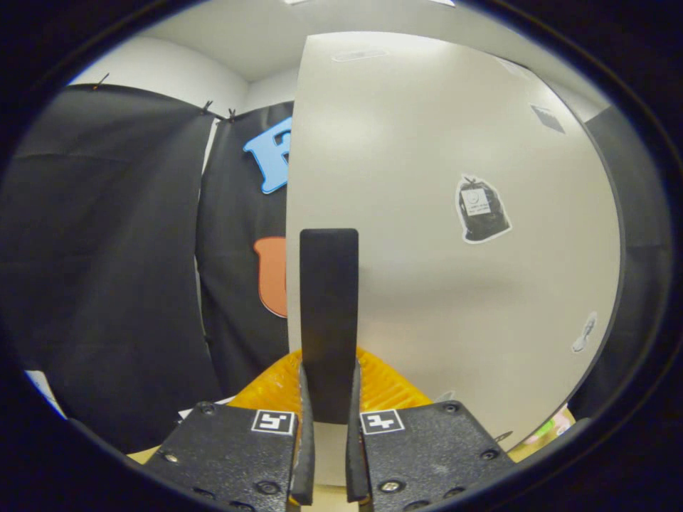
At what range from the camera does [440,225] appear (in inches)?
5.95

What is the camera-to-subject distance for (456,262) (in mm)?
148

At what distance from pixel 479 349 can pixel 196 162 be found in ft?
3.723

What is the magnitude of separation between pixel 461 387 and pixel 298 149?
27.1 cm

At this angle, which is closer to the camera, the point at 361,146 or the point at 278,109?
the point at 361,146

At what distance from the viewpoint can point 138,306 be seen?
20.45 inches

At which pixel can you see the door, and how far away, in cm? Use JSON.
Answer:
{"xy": [440, 285], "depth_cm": 15.0}

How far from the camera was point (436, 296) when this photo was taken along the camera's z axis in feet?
0.492

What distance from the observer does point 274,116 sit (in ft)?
2.773

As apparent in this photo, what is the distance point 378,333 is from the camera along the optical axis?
15.7 cm

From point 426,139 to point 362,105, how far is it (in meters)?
0.071

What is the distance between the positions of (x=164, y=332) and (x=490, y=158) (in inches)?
38.42

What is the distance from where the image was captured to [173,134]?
65.2cm

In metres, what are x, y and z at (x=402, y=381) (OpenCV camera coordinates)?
(0.030, 0.067, 0.090)

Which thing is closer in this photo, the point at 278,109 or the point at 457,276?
the point at 457,276

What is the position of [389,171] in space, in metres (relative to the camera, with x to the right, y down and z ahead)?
(0.037, -0.072, 0.160)

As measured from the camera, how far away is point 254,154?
2.723ft

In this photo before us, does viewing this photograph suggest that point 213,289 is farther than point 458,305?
Yes
